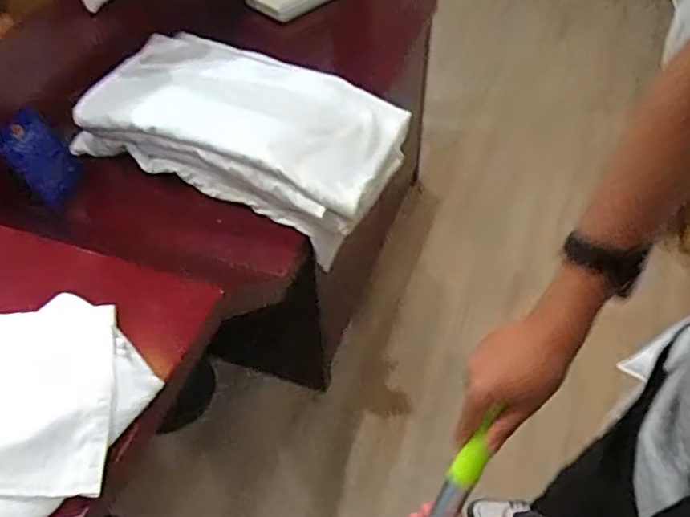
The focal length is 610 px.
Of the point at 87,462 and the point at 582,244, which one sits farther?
the point at 87,462

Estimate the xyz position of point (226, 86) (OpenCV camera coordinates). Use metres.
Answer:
(-0.224, -0.326, 1.156)

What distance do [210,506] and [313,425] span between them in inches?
11.70

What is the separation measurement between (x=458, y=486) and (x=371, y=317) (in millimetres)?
1048

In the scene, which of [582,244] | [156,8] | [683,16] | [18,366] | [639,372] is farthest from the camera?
[683,16]

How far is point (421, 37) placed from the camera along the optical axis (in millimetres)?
1630

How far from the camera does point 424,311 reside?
1.67 meters

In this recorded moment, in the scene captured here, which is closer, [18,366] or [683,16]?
[18,366]

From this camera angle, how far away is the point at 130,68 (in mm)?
1150

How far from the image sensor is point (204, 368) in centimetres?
151.1

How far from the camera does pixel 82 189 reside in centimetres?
108.4

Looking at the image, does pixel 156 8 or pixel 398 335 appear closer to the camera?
pixel 156 8

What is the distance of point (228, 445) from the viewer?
55.29 inches

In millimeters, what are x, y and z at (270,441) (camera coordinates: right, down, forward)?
(-175, 431, 1439)

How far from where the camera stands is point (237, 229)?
3.351 ft

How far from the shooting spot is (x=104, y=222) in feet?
3.44

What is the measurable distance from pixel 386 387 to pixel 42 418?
3.535ft

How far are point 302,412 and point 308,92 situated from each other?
756mm

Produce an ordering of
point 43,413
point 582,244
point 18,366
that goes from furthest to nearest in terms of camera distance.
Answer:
point 18,366
point 43,413
point 582,244

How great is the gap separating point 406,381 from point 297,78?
31.53 inches

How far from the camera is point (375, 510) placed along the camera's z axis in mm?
1193

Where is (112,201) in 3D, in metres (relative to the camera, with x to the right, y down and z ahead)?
(-0.399, -0.097, 1.047)

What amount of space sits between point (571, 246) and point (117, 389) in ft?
1.48
